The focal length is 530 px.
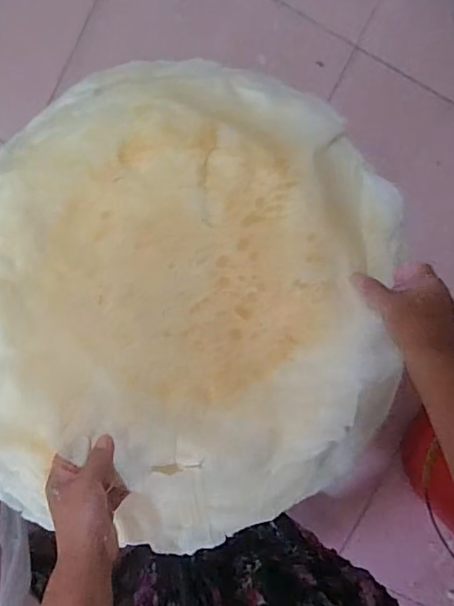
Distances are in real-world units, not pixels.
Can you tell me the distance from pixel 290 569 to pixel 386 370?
0.339 metres

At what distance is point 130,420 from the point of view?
560 mm

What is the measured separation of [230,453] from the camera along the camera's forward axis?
0.584m

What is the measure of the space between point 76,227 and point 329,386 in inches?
13.21

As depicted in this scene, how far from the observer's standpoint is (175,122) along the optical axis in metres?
0.576

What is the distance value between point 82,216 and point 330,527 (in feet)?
3.096

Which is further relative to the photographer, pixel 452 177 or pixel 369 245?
pixel 452 177

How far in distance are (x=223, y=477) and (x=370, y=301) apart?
255mm

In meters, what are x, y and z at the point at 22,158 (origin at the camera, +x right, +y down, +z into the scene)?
(-0.218, -0.152, 0.546)

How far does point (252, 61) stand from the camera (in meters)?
1.134

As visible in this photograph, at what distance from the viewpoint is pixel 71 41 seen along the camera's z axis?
3.484 ft

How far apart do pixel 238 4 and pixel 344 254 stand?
2.381 ft

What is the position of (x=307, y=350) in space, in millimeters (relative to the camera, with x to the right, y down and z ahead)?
(88, 55, 615)

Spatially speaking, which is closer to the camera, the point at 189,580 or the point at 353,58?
the point at 189,580

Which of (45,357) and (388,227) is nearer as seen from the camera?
(45,357)

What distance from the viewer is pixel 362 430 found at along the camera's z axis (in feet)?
2.128

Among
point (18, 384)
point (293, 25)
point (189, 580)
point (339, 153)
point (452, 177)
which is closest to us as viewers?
point (18, 384)

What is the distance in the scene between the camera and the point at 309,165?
0.592 metres

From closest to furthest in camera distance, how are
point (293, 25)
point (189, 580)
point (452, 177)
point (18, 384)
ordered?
point (18, 384) < point (189, 580) < point (293, 25) < point (452, 177)

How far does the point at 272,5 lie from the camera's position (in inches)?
42.52

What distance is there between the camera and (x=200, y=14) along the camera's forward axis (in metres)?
1.093

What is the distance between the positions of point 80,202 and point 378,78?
2.727 feet

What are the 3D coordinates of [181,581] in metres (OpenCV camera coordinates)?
(-0.078, 0.460, 0.850)
